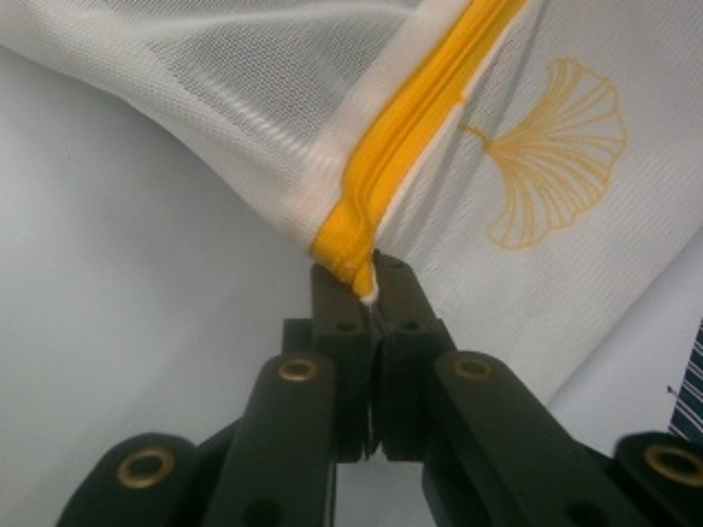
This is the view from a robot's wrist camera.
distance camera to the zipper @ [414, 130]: 108 mm
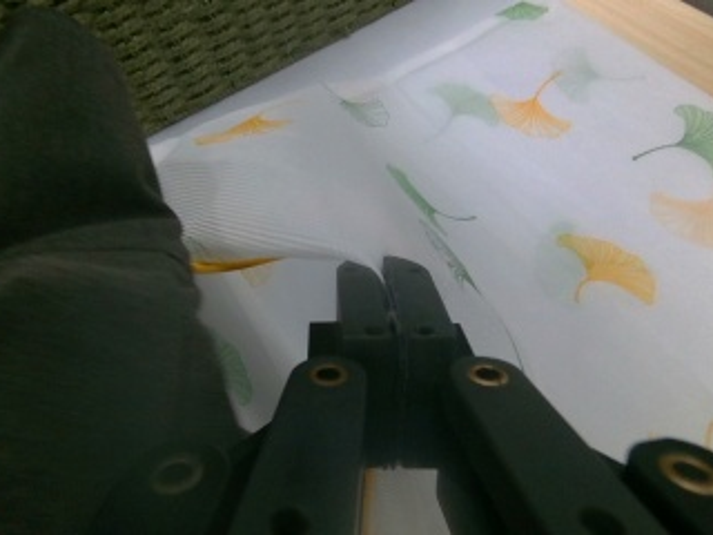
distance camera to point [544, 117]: 325 mm
